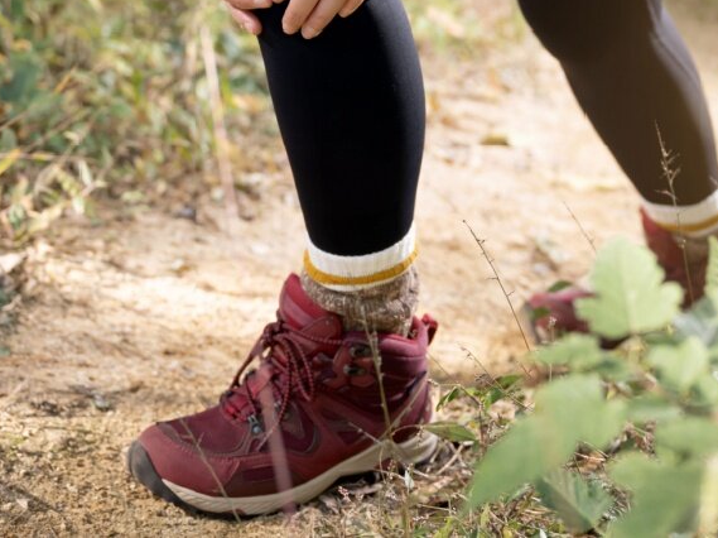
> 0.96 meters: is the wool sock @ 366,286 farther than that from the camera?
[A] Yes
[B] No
A
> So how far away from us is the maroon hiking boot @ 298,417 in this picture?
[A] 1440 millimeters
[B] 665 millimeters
A
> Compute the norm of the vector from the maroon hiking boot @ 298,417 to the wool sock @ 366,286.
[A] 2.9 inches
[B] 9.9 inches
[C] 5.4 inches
C
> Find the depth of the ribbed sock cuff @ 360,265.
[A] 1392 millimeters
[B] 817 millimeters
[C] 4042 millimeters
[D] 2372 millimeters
A
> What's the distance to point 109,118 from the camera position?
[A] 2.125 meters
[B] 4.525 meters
A
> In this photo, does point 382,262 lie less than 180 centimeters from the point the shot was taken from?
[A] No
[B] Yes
B
